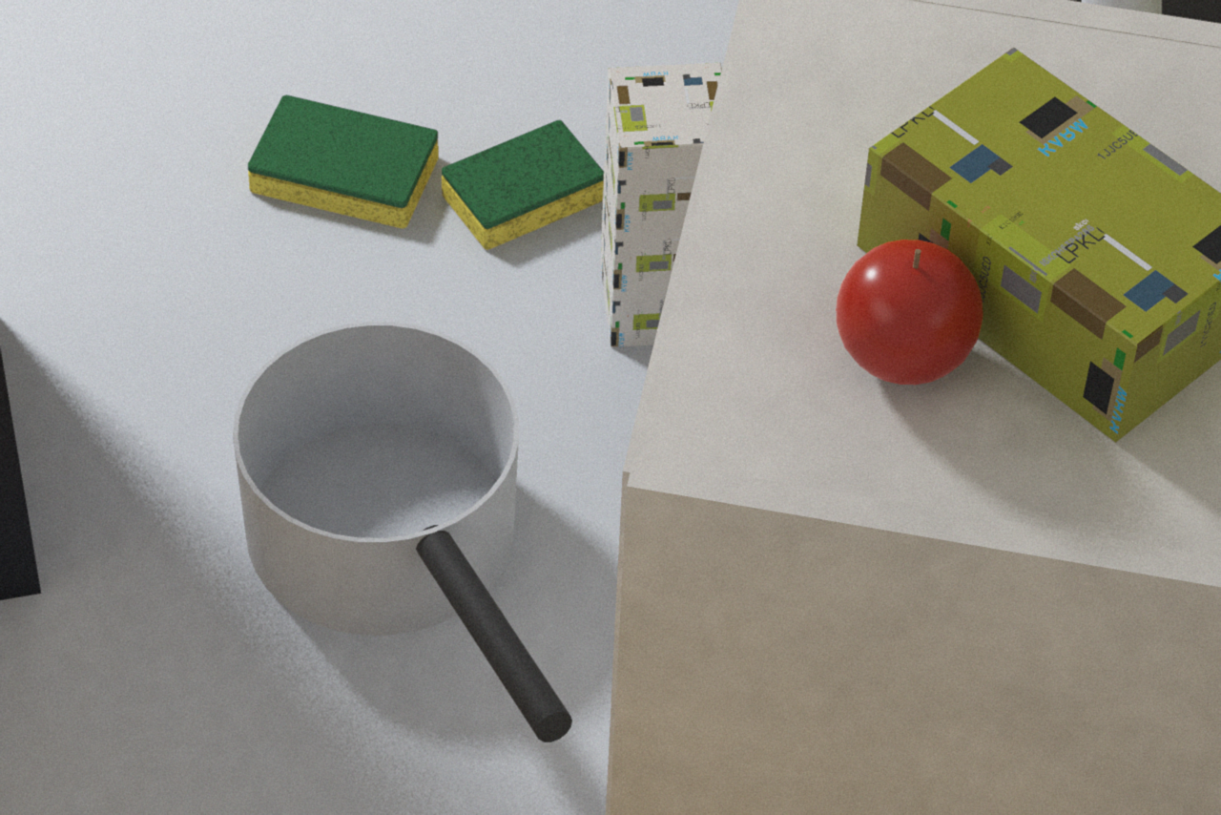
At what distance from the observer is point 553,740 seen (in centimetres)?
187.7

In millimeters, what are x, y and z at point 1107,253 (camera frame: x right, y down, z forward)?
(218, -68, 1496)

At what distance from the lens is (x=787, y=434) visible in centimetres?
151.1

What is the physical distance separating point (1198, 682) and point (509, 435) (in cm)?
64.1

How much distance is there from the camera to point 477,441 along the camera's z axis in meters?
2.123

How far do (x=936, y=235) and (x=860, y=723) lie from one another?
23.4 centimetres

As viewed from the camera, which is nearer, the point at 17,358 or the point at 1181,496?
the point at 1181,496

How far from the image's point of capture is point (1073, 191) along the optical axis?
1.520m

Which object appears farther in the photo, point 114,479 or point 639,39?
point 639,39

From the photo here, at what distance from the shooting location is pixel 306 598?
2037mm

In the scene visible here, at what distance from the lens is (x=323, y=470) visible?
212.3cm

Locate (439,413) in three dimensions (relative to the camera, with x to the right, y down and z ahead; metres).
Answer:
(-0.107, 0.004, 2.131)

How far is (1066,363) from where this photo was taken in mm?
1508

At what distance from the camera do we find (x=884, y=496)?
58.68 inches

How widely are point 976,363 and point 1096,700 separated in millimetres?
161

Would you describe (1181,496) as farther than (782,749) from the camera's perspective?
No

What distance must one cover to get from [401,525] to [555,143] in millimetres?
321

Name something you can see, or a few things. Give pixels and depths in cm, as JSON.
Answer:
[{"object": "pot", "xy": [383, 472], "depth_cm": 212.4}, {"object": "sponge", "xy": [523, 184], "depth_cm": 225.4}]
